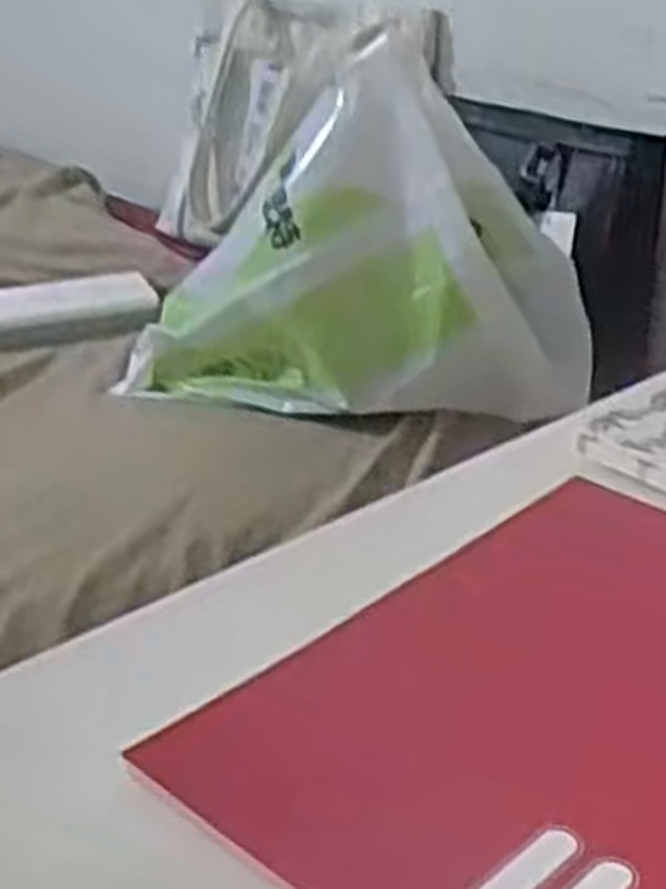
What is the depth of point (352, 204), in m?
0.799
